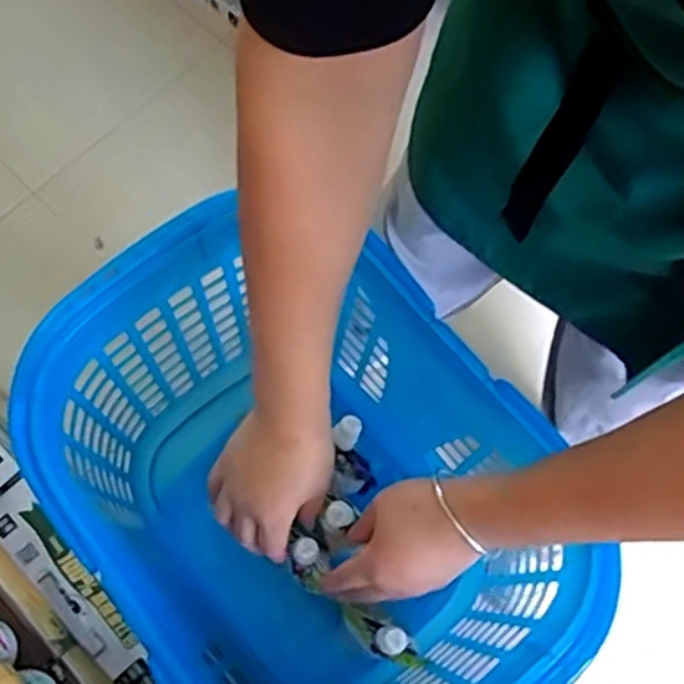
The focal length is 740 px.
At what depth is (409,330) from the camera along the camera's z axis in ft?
1.949

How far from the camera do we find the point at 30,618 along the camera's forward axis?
61.6 centimetres

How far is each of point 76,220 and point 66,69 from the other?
721 mm

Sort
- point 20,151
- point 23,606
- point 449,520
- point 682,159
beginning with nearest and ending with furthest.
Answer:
point 449,520, point 682,159, point 23,606, point 20,151

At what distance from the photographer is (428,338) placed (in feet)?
1.907

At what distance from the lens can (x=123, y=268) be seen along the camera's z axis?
0.548m

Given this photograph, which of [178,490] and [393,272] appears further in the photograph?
[178,490]

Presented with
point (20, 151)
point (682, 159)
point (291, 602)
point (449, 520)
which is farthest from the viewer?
point (20, 151)

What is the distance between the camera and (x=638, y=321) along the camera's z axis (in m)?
0.714

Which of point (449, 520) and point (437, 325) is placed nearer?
point (449, 520)

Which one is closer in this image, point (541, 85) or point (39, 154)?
point (541, 85)

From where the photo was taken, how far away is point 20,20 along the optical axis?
6.081ft

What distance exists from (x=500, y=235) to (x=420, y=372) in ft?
0.664

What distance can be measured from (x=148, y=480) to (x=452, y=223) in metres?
0.406

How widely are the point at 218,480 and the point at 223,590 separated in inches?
8.06

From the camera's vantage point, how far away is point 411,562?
48.1 cm

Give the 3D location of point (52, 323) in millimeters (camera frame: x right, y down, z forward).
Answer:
(-214, -13, 528)

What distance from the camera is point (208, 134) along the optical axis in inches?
60.83

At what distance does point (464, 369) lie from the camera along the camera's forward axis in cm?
56.2

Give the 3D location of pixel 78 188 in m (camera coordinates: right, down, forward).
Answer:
(-0.520, -0.303, 1.428)

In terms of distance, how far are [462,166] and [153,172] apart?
981mm

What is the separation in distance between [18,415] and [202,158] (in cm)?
112.0

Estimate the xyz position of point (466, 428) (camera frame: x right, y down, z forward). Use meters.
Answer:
(0.101, 0.072, 0.617)
